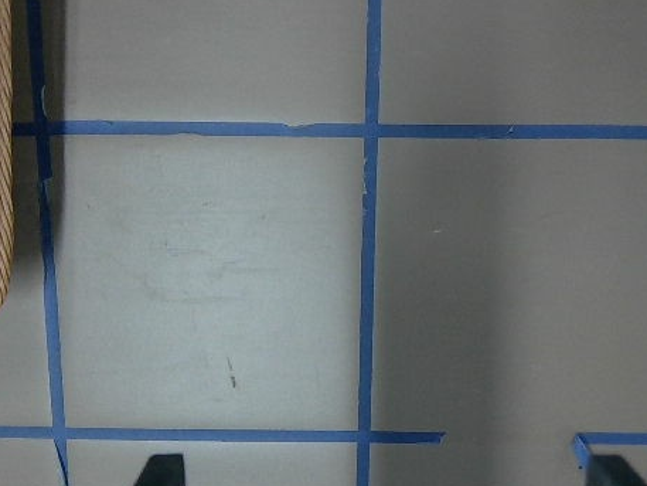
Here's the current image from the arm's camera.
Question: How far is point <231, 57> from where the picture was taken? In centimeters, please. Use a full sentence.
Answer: Point <231, 57> is at a depth of 47.0 centimeters.

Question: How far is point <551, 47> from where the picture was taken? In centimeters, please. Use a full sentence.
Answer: Point <551, 47> is at a depth of 46.4 centimeters.

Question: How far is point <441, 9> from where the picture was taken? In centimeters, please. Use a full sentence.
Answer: Point <441, 9> is at a depth of 46.1 centimeters.

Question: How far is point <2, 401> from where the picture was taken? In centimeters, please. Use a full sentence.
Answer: Point <2, 401> is at a depth of 52.4 centimeters.

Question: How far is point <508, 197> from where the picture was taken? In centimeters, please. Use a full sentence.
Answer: Point <508, 197> is at a depth of 48.5 centimeters.

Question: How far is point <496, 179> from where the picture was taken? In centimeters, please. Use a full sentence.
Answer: Point <496, 179> is at a depth of 48.2 centimeters.

